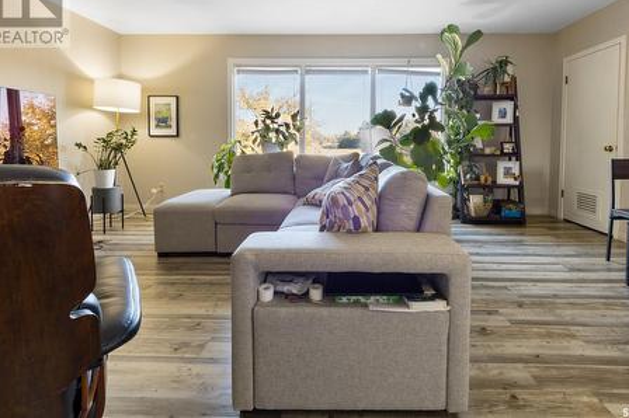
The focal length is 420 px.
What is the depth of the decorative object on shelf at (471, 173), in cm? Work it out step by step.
Edge pixels: (460, 172), (481, 172)
Physical span: about 27.2 cm
Span in the image = 481 - 460 = 21 px
Depth = focal length * physical span / span in the image = 420 * 27.2 / 21 = 544.0 cm
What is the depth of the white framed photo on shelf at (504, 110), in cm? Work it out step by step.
Edge pixels: (502, 100), (502, 123)
Physical span: about 30.0 cm
Span in the image = 123 - 100 = 23 px
Depth = focal length * physical span / span in the image = 420 * 30.0 / 23 = 547.8 cm
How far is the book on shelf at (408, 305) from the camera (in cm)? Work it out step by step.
Edge pixels: (367, 303), (447, 303)
Physical span: about 27.9 cm
Span in the image = 447 - 367 = 80 px
Depth = focal length * physical span / span in the image = 420 * 27.9 / 80 = 146.5 cm
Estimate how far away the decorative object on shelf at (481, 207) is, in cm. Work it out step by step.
Edge pixels: (467, 204), (492, 204)
Physical span: about 30.3 cm
Span in the image = 492 - 467 = 25 px
Depth = focal length * physical span / span in the image = 420 * 30.3 / 25 = 509.0 cm
